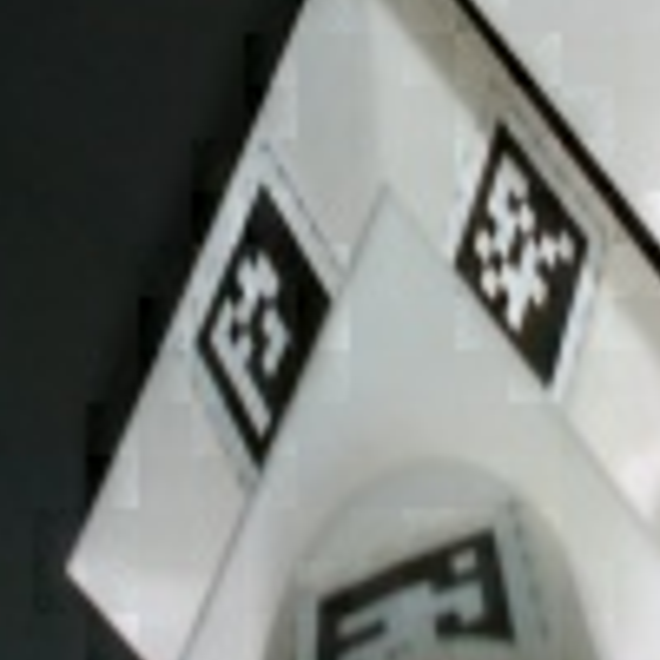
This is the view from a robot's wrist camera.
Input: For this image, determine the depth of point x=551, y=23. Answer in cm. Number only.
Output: 15.3
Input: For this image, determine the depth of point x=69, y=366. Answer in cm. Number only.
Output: 19.4
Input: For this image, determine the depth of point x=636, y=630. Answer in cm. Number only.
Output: 13.1
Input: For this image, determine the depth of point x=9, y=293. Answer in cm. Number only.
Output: 19.2
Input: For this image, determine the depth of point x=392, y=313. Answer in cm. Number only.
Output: 12.7
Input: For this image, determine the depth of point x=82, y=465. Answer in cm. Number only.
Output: 19.6
